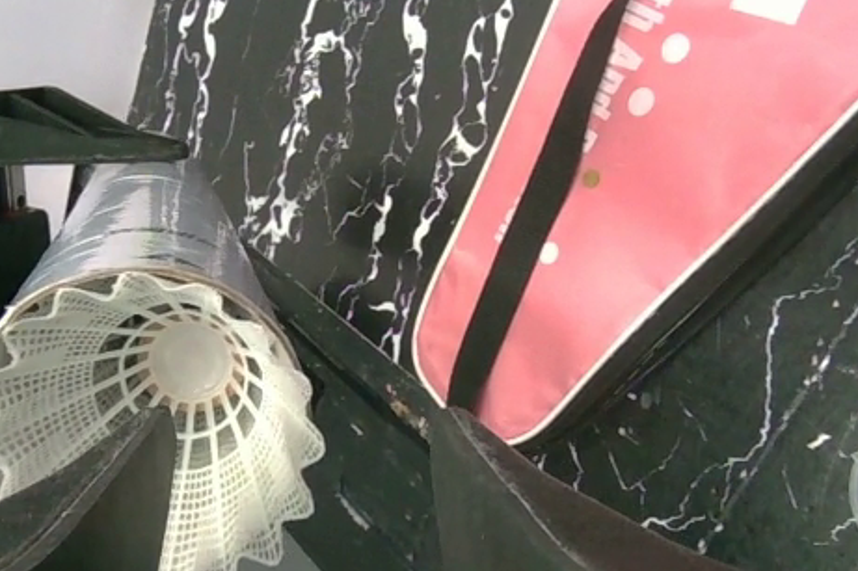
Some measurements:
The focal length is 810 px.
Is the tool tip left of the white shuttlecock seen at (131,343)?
no
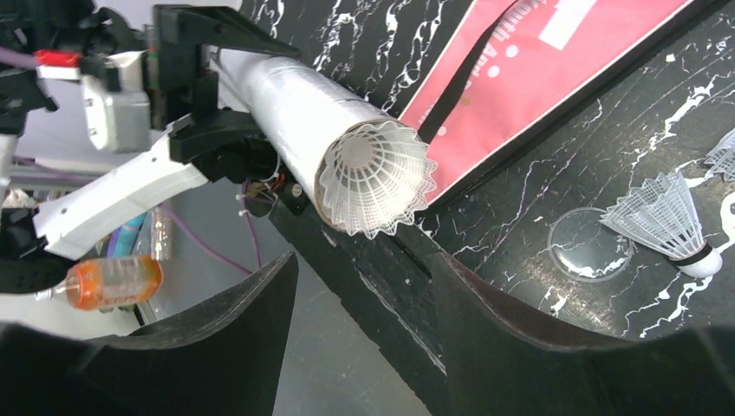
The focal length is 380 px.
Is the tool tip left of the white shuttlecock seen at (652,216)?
yes
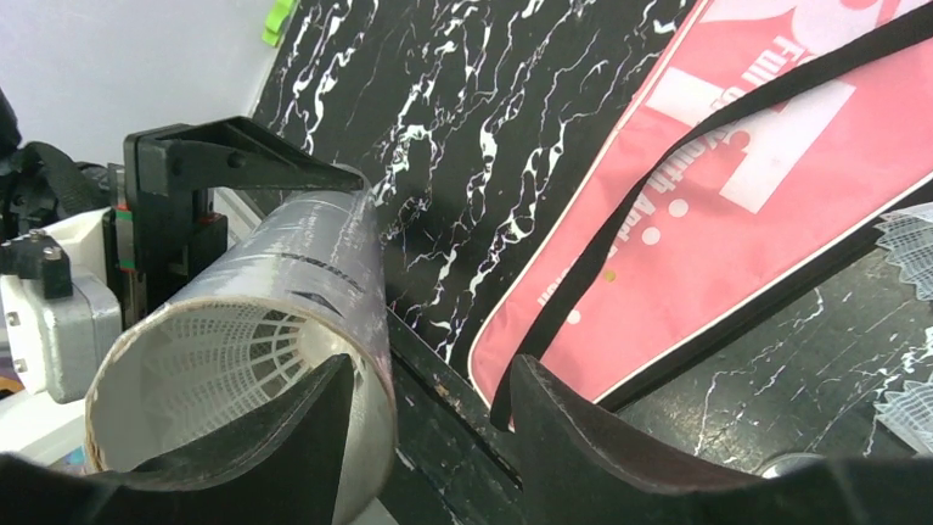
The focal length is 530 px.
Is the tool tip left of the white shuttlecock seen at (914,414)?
yes
